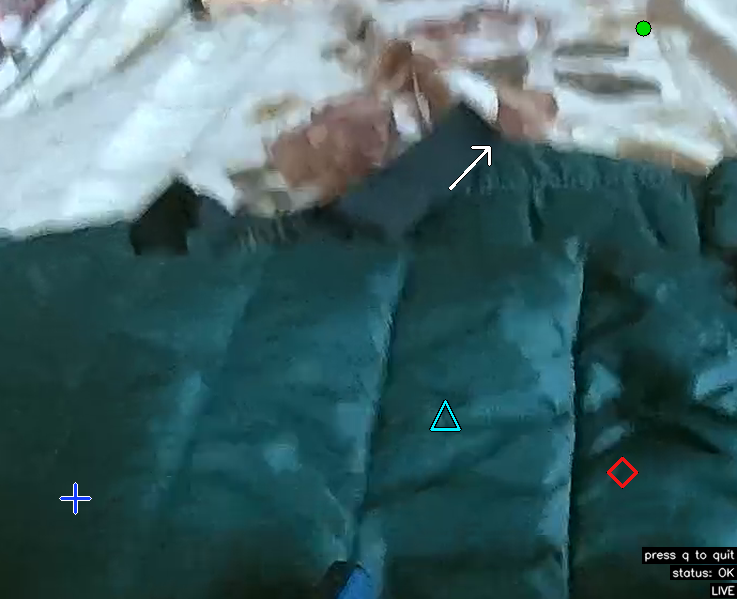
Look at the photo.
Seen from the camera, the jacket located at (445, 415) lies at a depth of 5.8 inches.
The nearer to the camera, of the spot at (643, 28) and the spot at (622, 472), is the spot at (622, 472).
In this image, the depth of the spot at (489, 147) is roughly 9.7 inches.
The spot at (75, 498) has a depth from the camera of 6.0 inches.
